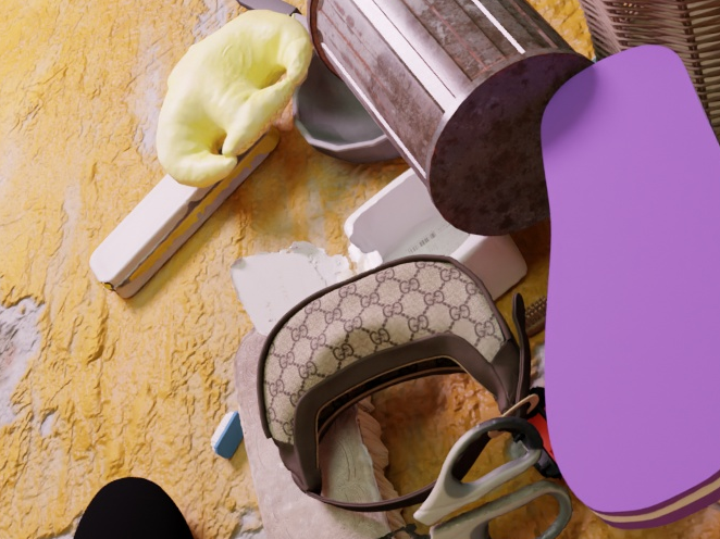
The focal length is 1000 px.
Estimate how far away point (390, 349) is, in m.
0.547
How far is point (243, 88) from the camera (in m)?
0.804
